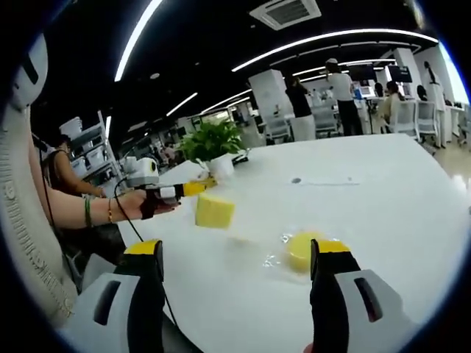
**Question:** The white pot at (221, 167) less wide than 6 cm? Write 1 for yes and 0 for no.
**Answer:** 0

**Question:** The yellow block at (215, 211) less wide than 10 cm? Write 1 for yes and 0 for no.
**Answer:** 1

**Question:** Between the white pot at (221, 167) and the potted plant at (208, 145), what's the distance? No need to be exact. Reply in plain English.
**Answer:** Around 16 cm, point to point.

